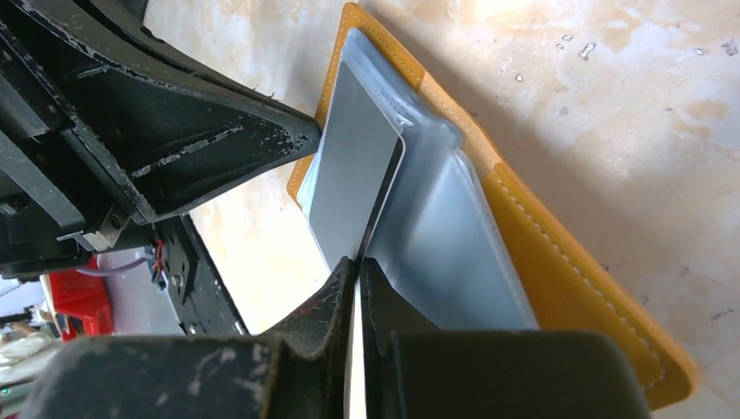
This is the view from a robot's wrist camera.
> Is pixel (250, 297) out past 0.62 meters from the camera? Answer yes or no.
No.
